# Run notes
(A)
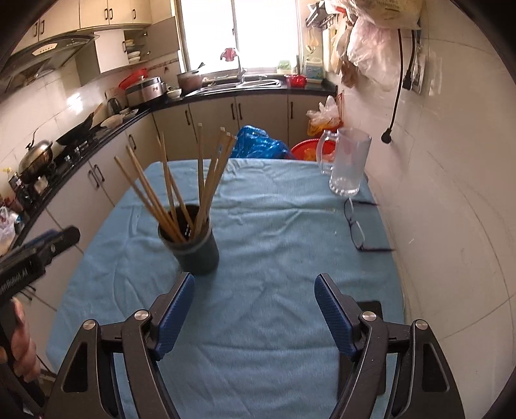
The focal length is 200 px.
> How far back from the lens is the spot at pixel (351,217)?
The distance from the camera to the spot at pixel (351,217) is 379 millimeters.
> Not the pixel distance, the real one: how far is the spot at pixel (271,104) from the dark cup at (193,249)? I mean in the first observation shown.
The segment joining the spot at pixel (271,104) and the dark cup at (193,249) has a length of 1279 millimeters.
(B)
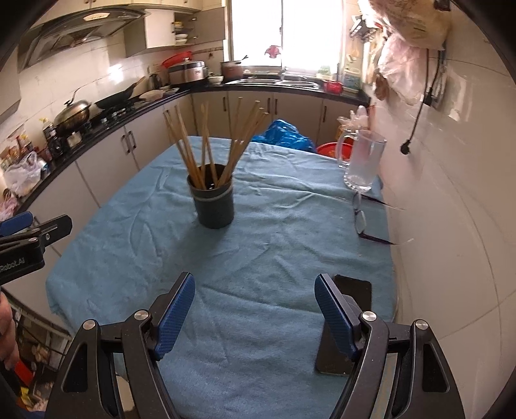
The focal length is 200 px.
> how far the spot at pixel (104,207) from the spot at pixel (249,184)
The estimated distance from the spot at pixel (249,184) to the spot at pixel (104,207) is 403 millimeters.
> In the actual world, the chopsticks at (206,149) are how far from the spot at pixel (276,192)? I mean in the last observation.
distance from the chopsticks at (206,149) to the spot at pixel (276,192) is roughly 190 millimeters
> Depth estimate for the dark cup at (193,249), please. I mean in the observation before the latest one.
The estimated depth of the dark cup at (193,249) from the camera is 273 millimeters.
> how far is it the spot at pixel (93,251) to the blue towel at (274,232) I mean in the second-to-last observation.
The 3D distance between the spot at pixel (93,251) and the blue towel at (274,232) comes to 446 millimeters.
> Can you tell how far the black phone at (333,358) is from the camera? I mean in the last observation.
The black phone at (333,358) sits 211 millimeters from the camera.
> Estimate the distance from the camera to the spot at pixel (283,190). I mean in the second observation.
From the lens, the spot at pixel (283,190) is about 463 millimeters away.
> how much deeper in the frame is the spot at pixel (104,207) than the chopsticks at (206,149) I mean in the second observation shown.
Subtracting the depth of the chopsticks at (206,149) from that of the spot at pixel (104,207) gives 85 millimeters.
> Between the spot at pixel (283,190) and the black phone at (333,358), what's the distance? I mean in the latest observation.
The spot at pixel (283,190) and the black phone at (333,358) are 369 millimeters apart.
